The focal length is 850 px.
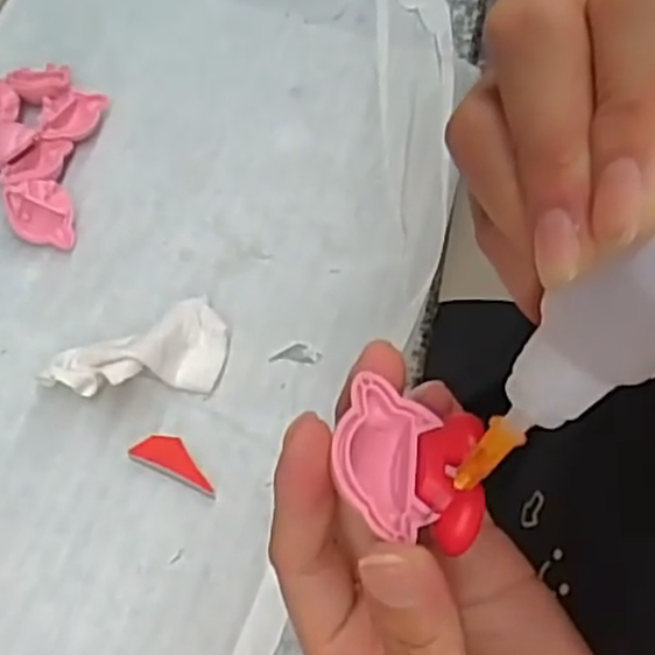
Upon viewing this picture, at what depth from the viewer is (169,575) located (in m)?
0.338

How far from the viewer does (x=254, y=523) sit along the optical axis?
34.7 centimetres

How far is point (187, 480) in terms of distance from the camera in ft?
1.154

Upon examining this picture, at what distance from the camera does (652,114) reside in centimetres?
12.9

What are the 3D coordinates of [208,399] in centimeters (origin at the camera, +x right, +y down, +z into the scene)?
(-5.2, 3.1, 37.1)

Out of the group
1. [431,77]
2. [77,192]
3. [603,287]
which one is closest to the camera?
[603,287]

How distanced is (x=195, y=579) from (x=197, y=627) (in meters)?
0.018

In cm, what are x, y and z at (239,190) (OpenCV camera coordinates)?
(-4.3, -6.7, 41.8)

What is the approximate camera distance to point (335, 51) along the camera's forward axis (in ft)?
1.487

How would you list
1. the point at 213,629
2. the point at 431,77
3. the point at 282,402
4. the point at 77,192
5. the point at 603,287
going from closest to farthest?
the point at 603,287 → the point at 213,629 → the point at 282,402 → the point at 77,192 → the point at 431,77

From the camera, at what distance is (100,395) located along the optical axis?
365 millimetres

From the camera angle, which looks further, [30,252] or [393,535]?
[30,252]

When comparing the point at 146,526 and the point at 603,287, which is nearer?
the point at 603,287

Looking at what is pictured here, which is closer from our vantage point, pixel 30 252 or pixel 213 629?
pixel 213 629

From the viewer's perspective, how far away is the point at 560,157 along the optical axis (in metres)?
0.140

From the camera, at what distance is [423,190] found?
0.423m

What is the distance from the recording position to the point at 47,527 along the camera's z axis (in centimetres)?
34.4

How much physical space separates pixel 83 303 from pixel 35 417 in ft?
0.187

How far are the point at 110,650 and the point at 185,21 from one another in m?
0.322

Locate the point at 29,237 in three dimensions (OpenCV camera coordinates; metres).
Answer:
(-0.138, -0.042, 0.393)

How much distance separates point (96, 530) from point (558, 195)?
10.35 inches

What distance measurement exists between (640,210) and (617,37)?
0.027 metres

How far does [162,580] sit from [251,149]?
0.213m
